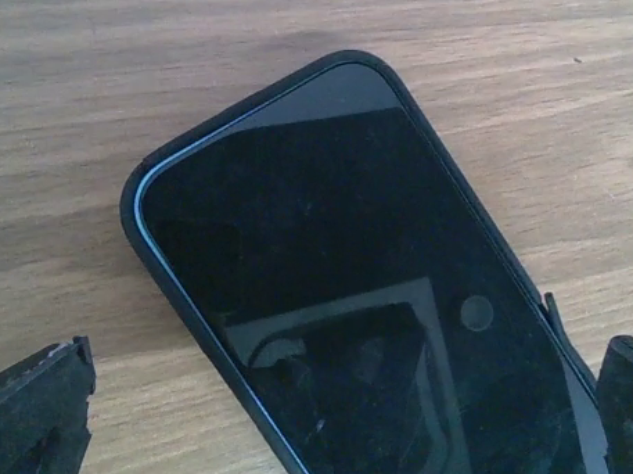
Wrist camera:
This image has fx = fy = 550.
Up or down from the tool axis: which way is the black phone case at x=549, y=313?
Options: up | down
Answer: down
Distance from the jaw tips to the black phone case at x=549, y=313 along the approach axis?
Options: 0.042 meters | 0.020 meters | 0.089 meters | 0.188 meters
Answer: 0.042 meters
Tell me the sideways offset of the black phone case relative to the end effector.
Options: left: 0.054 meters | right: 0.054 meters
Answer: right: 0.054 meters
